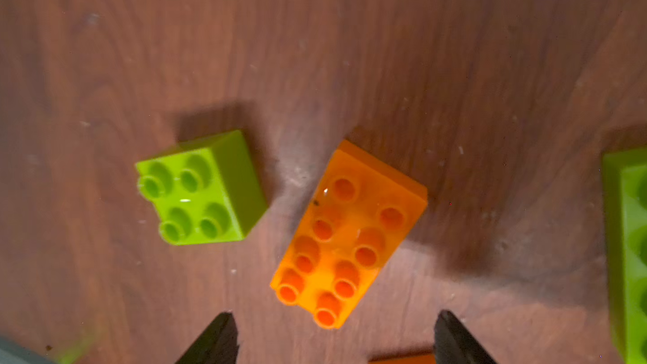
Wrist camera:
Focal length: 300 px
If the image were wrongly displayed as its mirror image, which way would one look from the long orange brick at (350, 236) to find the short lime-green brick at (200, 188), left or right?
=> right
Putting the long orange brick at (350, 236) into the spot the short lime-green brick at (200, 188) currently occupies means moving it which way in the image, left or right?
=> left
